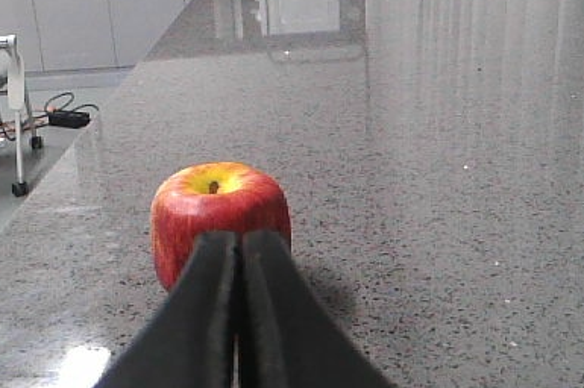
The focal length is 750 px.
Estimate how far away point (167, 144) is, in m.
0.606
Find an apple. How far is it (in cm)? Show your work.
Location: (210, 197)
Opposite edges: (153, 238), (281, 188)
Size in the image = √((281 - 153)² + (238 - 188)²) = 137 px
Physical size ≈ 6.5 cm
Depth = focal length · physical size / size in the image = 750 · 6.5 / 137 = 35.6 cm
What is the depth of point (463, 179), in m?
0.494
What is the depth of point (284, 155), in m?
0.563
